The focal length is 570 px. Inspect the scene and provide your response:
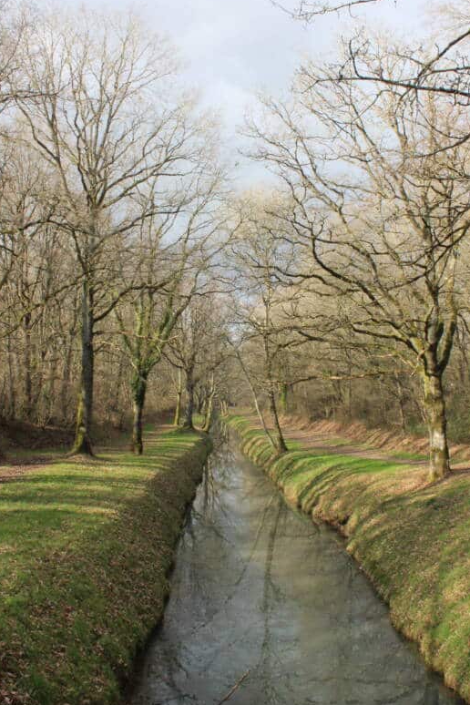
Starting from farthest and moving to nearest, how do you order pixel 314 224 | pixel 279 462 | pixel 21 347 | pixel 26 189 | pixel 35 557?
1. pixel 279 462
2. pixel 21 347
3. pixel 26 189
4. pixel 314 224
5. pixel 35 557

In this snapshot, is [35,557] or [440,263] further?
[440,263]

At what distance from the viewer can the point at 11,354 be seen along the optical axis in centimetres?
2606

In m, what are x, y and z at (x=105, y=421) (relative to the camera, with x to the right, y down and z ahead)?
(-7.89, 4.17, 34.95)

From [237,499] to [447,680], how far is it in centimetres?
1721

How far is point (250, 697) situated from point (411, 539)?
577 cm

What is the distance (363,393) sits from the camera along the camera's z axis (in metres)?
37.5

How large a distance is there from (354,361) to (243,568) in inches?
867

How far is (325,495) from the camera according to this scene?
70.5 ft

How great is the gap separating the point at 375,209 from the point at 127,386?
2632 cm

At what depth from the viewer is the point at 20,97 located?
13.6 metres

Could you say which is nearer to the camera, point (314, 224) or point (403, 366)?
point (314, 224)

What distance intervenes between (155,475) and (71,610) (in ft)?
38.3

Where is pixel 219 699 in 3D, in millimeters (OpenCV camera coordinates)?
(-220, 5085, 8515)

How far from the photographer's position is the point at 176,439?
36.7m

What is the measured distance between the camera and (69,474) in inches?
679

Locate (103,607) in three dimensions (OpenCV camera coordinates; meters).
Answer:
(-2.09, 4.04, 9.19)

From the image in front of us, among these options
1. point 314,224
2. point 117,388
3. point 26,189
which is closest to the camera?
point 314,224

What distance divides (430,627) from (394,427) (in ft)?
80.0

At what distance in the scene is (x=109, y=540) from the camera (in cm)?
1147

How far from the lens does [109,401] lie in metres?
36.7

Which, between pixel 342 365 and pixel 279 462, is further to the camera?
pixel 342 365

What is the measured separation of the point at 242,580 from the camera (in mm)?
14012
